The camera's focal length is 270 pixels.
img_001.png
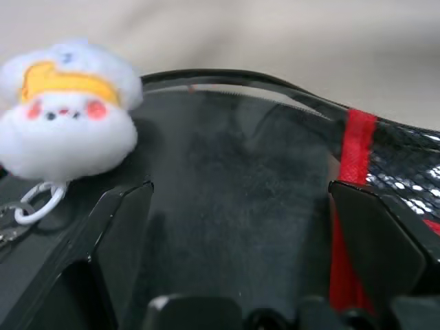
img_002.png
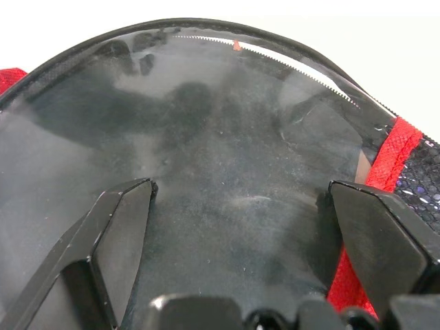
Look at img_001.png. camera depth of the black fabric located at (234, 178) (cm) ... 11.6
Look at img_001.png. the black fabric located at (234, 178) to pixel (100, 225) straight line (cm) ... 6.2
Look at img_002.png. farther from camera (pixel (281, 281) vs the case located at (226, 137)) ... case located at (226, 137)
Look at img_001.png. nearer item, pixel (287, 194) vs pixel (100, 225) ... pixel (100, 225)
